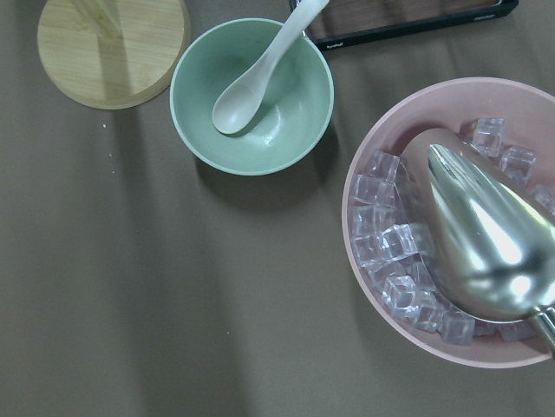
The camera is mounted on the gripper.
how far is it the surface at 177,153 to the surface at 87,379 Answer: 0.219 metres
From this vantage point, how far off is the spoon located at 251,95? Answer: 0.367 metres
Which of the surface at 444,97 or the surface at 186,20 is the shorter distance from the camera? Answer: the surface at 444,97
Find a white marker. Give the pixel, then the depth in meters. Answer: no white marker in this image
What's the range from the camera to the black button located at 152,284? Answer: not in the image
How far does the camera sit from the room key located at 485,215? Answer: not in the image
